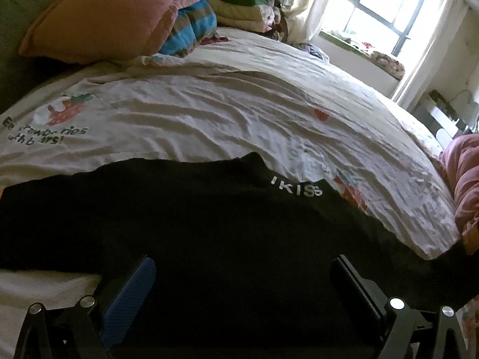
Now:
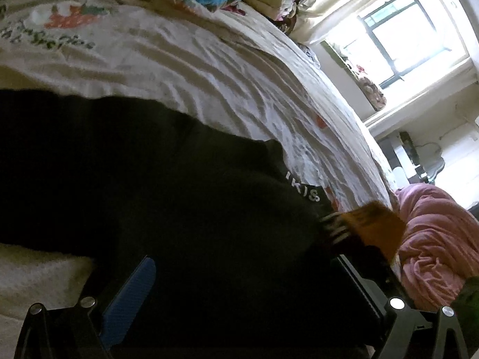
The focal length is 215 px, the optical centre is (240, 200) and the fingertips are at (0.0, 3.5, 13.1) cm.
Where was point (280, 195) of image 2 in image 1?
[268, 200]
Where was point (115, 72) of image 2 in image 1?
[103, 145]
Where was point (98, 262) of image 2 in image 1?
[103, 276]
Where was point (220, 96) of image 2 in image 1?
[196, 132]
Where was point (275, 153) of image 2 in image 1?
[255, 164]
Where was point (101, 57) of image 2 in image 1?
[92, 137]
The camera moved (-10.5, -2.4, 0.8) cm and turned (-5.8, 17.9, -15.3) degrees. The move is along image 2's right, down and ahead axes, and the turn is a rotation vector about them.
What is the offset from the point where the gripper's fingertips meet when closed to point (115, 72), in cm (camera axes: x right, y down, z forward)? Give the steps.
In image 1: (103, 145)
Lens distortion: noticeable, but triangulation still works here
Without the rotation = (103, 145) rotated by (5.8, -17.9, 15.3) degrees = (3, 41)
Shift in x = 3 − 115 = -112 px
Pixels from centre = 3 − 240 = -237 px
Depth = (focal length × move right − pixels from centre × move ahead) / shift = (215 × (-10.5) − (-237) × 0.8) / (-112) = (-2257.5 − (-189.6)) / (-112) = -2067.9 / (-112) = 18.5 cm
Right of the camera ≈ -14.7 cm
Down from the camera ≈ -14.9 cm
From the fingertips = (right, down, depth) − fingertips = (-14.7, -14.9, 18.5) − (0.0, 3.5, 13.1) = (-14.7, -18.4, 5.4) cm
Between the fingers? no
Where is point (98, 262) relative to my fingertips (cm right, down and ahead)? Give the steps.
In image 1: (103, 276)
Lens distortion: too large to triangulate
Depth ≈ 11.4 cm
Right of the camera ≈ -9.4 cm
Down from the camera ≈ 4.1 cm
From the fingertips = (right, down, depth) − fingertips = (-9.4, 4.1, 11.4) − (0.0, 3.5, 13.1) = (-9.4, 0.6, -1.7) cm
Between the fingers? no
